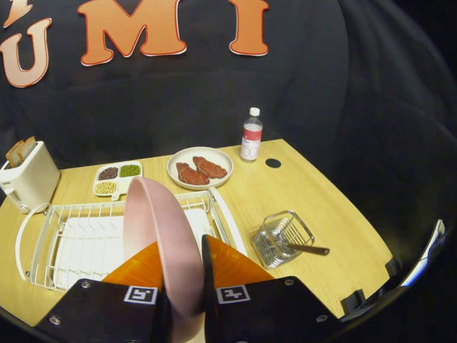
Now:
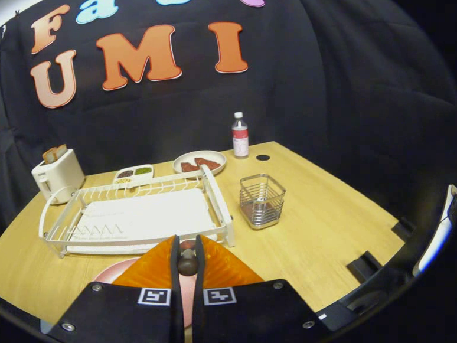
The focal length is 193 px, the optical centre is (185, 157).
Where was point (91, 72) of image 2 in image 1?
[68, 43]
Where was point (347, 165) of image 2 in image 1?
[350, 174]
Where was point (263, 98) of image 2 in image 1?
[278, 89]
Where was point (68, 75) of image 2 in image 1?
[40, 47]
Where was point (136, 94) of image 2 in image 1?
[125, 72]
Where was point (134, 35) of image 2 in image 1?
[128, 0]
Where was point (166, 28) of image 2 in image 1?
out of view
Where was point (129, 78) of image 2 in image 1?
[116, 51]
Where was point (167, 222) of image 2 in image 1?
hidden
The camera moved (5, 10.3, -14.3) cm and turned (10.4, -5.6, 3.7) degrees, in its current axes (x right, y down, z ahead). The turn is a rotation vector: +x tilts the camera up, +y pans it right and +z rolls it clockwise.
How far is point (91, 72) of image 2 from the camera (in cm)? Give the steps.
In image 1: (68, 43)
Lens distortion: too large to triangulate
Depth ≈ 67.4 cm
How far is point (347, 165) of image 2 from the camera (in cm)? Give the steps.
In image 1: (350, 174)
Lens distortion: too large to triangulate
Depth ≈ 69.6 cm
